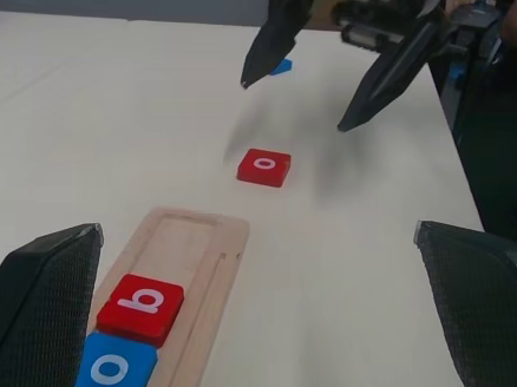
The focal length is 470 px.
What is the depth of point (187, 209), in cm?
28.4
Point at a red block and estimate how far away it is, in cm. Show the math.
Pixel: (141, 312)
Endpoints: (109, 299), (175, 318)
Apparent span = √((175 - 109)² + (318 - 299)²) = 69 px
True span ≈ 3.1 cm
Depth = focal length × true span / apparent span = 470 × 3.1 / 69 = 21.1 cm
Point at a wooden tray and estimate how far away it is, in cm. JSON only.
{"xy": [192, 250], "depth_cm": 24.7}
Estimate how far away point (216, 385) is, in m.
0.185
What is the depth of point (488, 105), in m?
0.981
